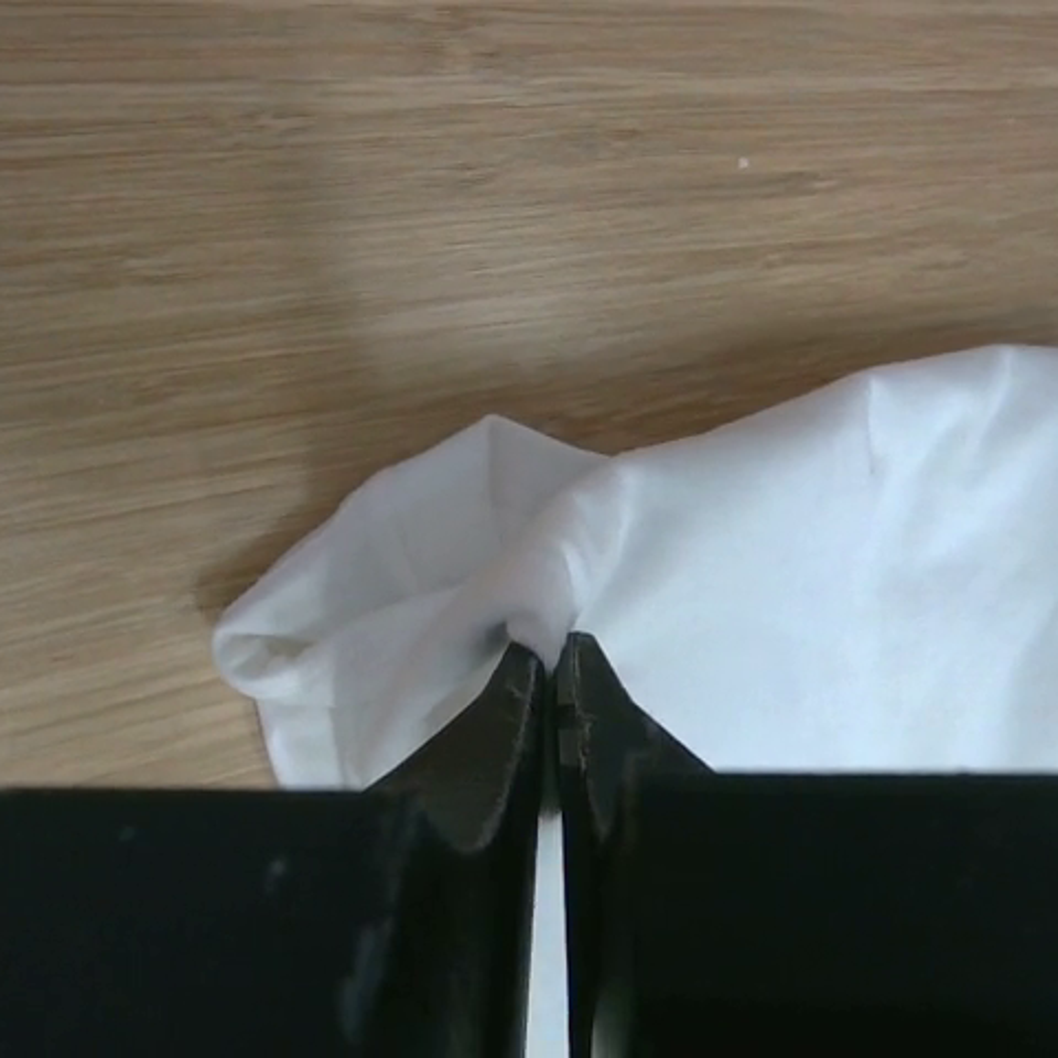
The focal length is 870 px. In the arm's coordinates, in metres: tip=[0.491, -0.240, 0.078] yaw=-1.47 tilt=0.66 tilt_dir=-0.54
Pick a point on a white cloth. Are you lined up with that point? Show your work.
White cloth: pixel (869, 574)
Going straight down, the gripper lands at: (455, 535)
Error right in the image ~ 0.111 m
Error up in the image ~ -0.023 m
Image right, in the arm's axes = (cos(yaw), sin(yaw)) = (cos(-1.47), sin(-1.47)) = (0.101, -0.995)
Image up, in the arm's axes = (-sin(yaw), cos(yaw)) = (0.995, 0.101)
Move = error right * image right + error up * image up = 0.111 * (0.101, -0.995) + (-0.023) * (0.995, 0.101) = (-0.012, -0.113) m
New position = tip + move = (0.491, -0.240) + (-0.012, -0.113) = (0.479, -0.353) m
Distance to move = sqrt((-0.012)**2 + (-0.113)**2) = 0.114 m
Lined up (within 0.02 m)? 0.114 >= 0.02, so no
